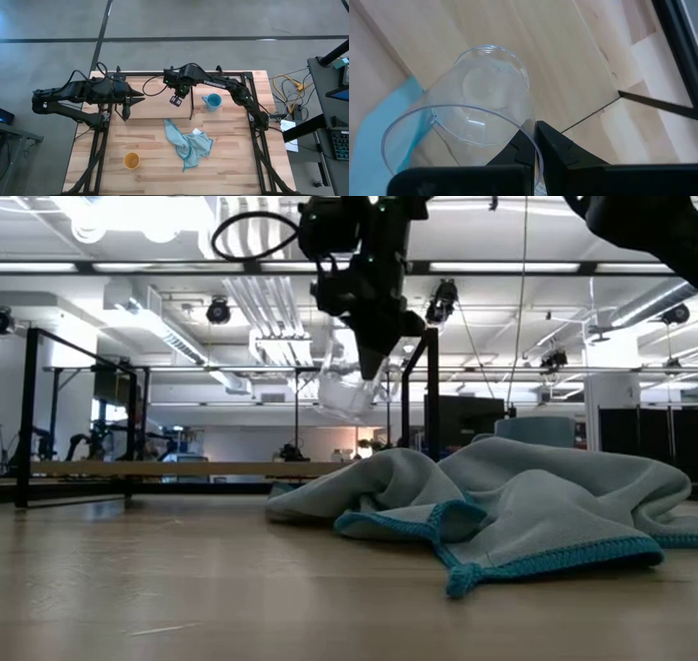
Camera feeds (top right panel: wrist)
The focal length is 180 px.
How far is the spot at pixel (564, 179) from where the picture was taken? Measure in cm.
6.0 cm
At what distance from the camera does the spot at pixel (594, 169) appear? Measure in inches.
1.6 in
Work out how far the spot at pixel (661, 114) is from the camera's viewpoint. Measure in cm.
27.3 cm
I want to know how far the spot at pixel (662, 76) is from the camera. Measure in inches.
10.3 in
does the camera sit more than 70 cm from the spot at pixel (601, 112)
No
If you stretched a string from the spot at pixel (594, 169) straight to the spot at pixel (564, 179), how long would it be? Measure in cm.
2.2 cm
